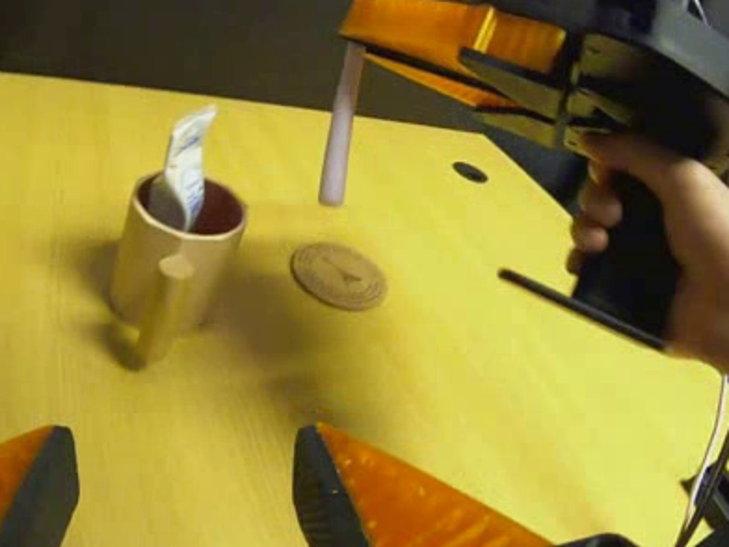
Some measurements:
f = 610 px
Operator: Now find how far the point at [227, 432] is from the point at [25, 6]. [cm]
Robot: 53.1
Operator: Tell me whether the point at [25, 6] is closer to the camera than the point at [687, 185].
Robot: Nope.
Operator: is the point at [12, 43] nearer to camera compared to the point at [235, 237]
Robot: Nope.
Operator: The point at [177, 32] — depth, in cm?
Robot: 59.9
